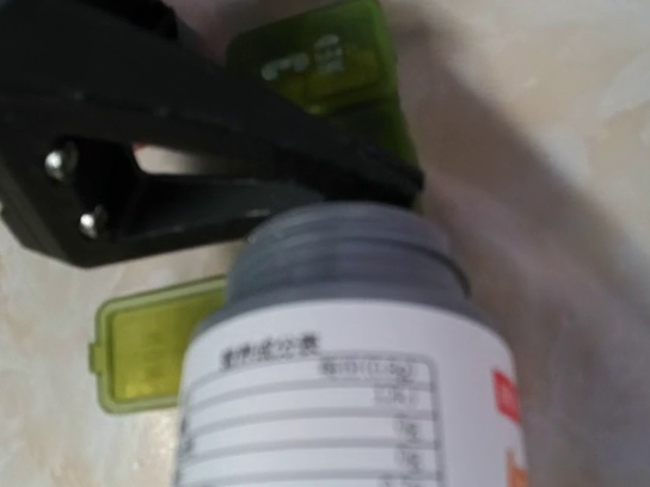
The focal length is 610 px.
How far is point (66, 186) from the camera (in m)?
0.11
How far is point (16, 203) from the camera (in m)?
0.11
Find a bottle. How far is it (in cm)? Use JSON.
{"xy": [348, 394], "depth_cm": 6.6}
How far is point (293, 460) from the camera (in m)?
0.06
